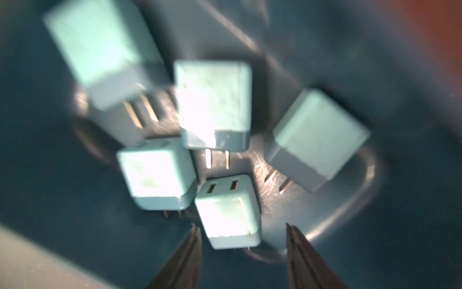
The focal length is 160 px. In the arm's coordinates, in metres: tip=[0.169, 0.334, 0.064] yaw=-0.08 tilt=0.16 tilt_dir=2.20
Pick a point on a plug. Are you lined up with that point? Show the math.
Plug: at (227, 204)
Spot straight below the gripper: (239, 214)
Offset right in the image: about -0.010 m
Offset up in the image: about 0.007 m
Image right, in the arm's axes = (cos(yaw), sin(yaw)) = (cos(-0.08), sin(-0.08)) = (0.997, -0.080)
Image up, in the arm's axes = (-sin(yaw), cos(yaw)) = (0.080, 0.997)
Move = offset right * image right + offset up * image up = -0.010 * (0.997, -0.080) + 0.007 * (0.080, 0.997) = (-0.009, 0.008) m
Goal = tip + move = (0.169, 0.334) + (-0.009, 0.008) = (0.160, 0.342) m
Distance to move = sqrt((-0.009)^2 + 0.008^2) = 0.012 m
Lined up (within 0.02 m)? 0.012 < 0.02, so yes
